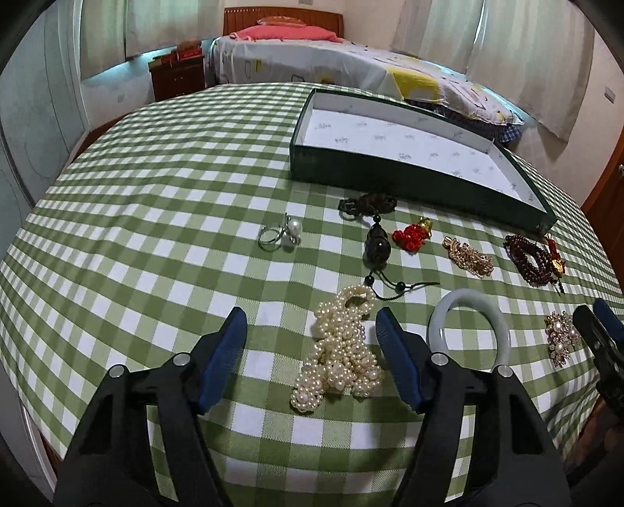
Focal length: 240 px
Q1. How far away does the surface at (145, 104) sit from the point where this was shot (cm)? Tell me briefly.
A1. Looks like 154.8 cm.

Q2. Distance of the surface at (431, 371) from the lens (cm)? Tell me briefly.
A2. Close to 6.8 cm.

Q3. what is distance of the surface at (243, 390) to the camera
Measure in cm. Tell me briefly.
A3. I'd say 9.9 cm.

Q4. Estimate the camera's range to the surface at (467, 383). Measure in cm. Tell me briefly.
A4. I'd say 6.1 cm.

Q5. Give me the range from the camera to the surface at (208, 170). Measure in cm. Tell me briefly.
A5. Somewhere near 20.5 cm.

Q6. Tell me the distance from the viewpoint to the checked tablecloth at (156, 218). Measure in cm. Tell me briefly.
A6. 16.2 cm, roughly.

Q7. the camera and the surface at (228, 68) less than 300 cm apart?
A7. yep

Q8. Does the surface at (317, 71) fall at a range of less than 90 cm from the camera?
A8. yep

